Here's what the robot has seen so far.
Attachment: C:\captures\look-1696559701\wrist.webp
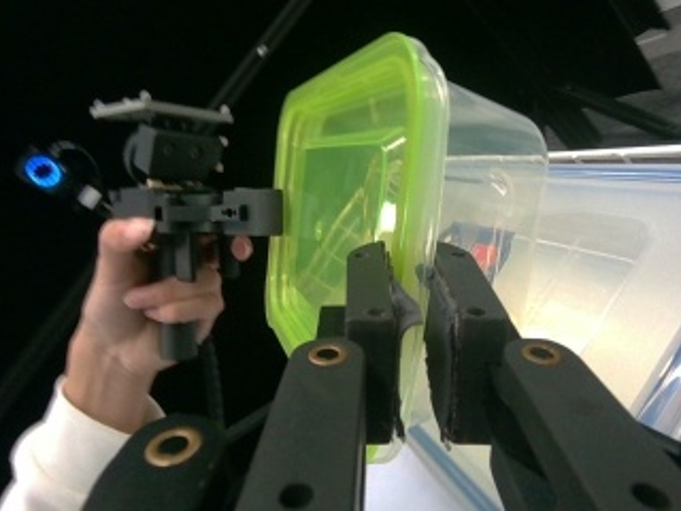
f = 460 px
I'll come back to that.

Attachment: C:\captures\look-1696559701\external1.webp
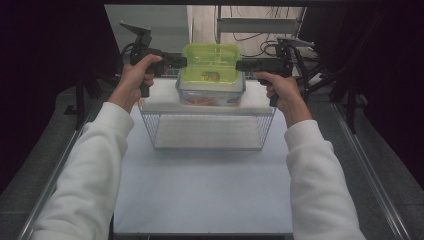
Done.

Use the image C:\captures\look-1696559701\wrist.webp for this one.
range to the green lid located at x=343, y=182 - 7.6 inches.
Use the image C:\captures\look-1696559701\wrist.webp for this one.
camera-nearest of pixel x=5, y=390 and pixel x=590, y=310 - Pixel x=590, y=310.
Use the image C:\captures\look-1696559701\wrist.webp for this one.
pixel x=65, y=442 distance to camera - 13.1 inches.
